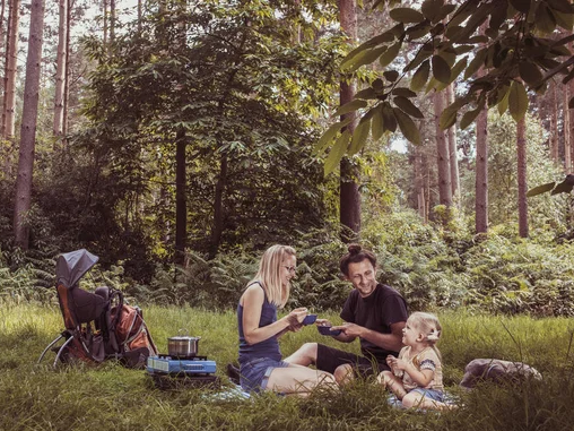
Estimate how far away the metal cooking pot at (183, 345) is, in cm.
557.8
